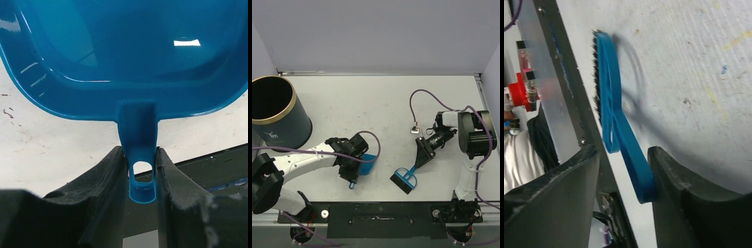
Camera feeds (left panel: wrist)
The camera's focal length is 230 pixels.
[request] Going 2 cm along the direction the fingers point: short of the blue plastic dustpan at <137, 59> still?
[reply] Yes.
